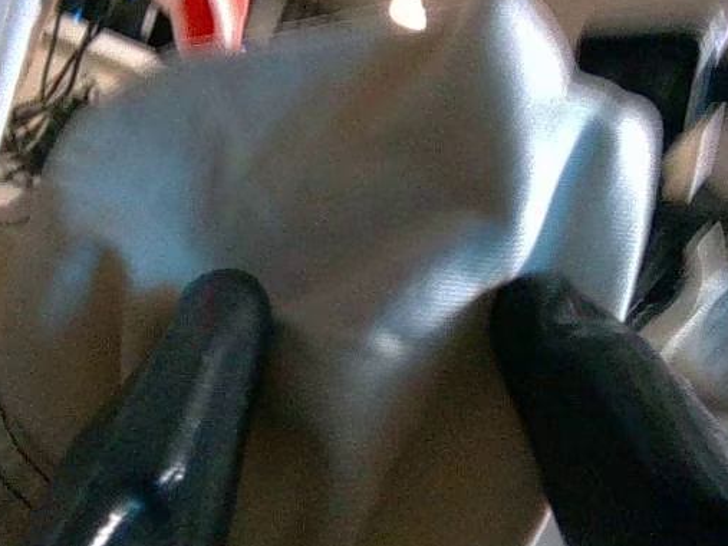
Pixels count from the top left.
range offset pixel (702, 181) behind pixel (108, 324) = 82mm
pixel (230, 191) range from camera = 109mm
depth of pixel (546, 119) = 96mm
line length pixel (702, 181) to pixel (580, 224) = 103mm
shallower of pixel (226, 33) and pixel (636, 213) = pixel (636, 213)
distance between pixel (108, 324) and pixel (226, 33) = 377mm
